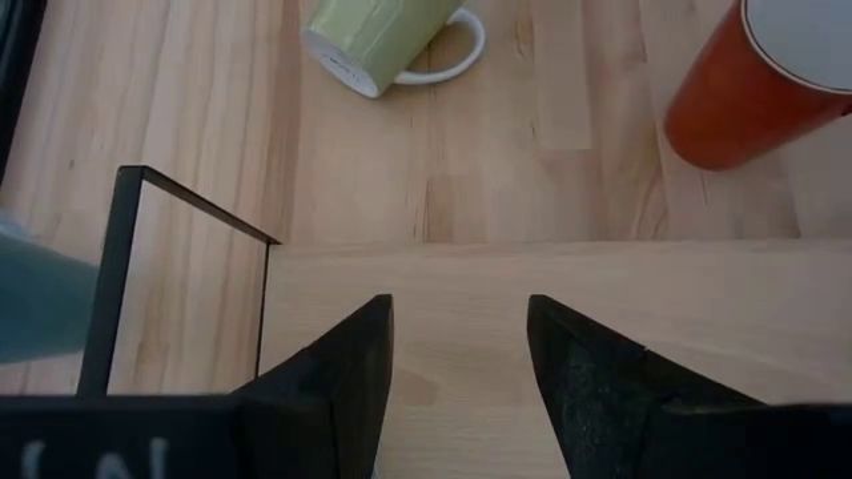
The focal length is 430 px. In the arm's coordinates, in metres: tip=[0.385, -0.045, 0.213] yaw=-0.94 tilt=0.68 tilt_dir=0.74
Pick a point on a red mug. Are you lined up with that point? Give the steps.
Red mug: at (767, 84)
Going straight down, the gripper lands at: (472, 362)
Error right in the image ~ 0.169 m
Error up in the image ~ 0.142 m
Image right, in the arm's axes = (cos(yaw), sin(yaw)) = (cos(-0.94), sin(-0.94)) = (0.590, -0.808)
Image up, in the arm's axes = (-sin(yaw), cos(yaw)) = (0.808, 0.590)
Move = error right * image right + error up * image up = 0.169 * (0.590, -0.808) + 0.142 * (0.808, 0.590) = (0.214, -0.053) m
Target = tip + move = (0.385, -0.045) + (0.214, -0.053) = (0.599, -0.098) m
Length of the move = sqrt(0.214**2 + (-0.053)**2) = 0.220 m
Lined up (within 0.02 m)? 0.220 >= 0.02, so no
